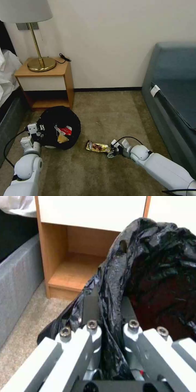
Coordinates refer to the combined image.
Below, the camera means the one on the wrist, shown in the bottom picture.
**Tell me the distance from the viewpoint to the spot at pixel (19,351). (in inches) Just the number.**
17.6

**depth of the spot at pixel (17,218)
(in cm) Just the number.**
51.5

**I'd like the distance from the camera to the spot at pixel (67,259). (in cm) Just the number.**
78.8

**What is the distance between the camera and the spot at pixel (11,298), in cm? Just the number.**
46.9

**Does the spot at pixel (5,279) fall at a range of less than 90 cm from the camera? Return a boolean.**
true

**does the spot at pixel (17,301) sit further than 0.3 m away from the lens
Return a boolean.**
true

